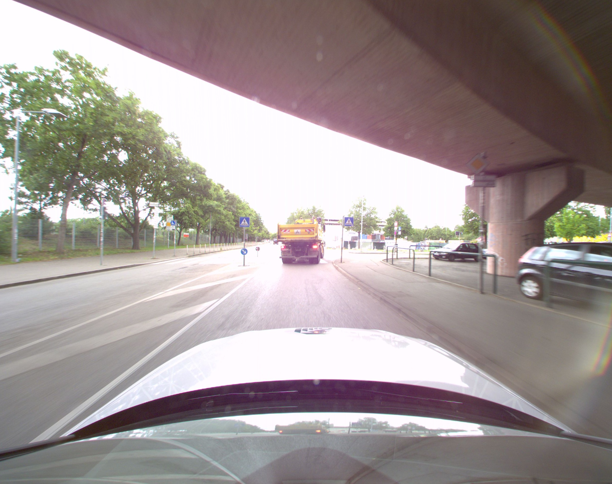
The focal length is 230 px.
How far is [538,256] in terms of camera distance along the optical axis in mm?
5750

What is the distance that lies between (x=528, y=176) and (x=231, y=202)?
6116 cm

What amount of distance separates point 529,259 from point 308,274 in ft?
24.0

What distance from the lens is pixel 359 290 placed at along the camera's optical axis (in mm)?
6765

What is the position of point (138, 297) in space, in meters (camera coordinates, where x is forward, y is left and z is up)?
(6.01, 4.50, -1.47)

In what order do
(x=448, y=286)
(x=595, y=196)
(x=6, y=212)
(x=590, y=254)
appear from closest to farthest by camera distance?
1. (x=590, y=254)
2. (x=448, y=286)
3. (x=595, y=196)
4. (x=6, y=212)

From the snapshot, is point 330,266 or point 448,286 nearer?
point 448,286

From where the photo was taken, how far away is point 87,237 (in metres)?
21.6

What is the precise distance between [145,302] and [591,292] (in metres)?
9.70

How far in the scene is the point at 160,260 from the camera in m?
17.0

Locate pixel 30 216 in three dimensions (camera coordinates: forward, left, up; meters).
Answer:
(16.57, 20.26, 1.76)

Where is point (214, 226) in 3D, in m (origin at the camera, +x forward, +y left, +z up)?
(49.96, 20.84, 3.14)

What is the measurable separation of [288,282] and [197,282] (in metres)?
3.22

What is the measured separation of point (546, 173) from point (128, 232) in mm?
31553

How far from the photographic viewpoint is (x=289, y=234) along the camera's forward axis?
14.2 metres

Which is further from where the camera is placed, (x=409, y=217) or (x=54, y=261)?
(x=409, y=217)

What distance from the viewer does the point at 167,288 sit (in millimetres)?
7137

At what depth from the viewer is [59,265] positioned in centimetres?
1206

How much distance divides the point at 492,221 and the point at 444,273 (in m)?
3.63

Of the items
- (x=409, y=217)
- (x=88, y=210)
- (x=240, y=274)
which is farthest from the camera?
(x=409, y=217)

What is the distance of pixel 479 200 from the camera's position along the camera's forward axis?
11.5 m

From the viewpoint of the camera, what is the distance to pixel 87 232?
70.3 ft

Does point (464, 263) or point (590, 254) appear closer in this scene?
point (590, 254)
